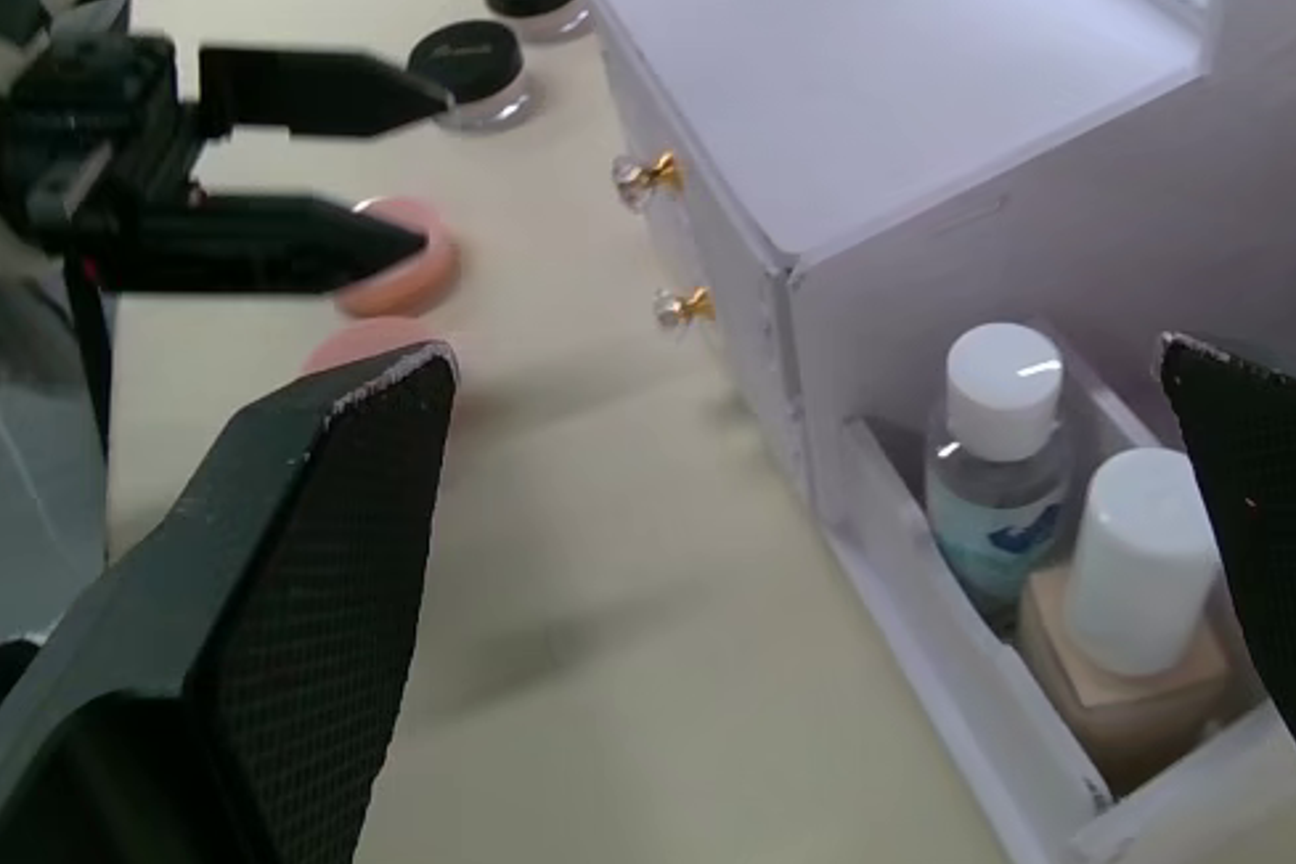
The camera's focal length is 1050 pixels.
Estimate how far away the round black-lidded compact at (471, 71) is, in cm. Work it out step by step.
True size ≈ 5.3 cm
Edges: (449, 27), (498, 125)
Apparent size = √((498 − 449)² + (125 − 27)²) = 110 px
Depth = focal length × true size ÷ apparent size = 1050 × 5.3 ÷ 110 = 50.6 cm
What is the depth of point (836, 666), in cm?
28.9
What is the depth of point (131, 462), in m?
0.374
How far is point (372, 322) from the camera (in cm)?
39.2
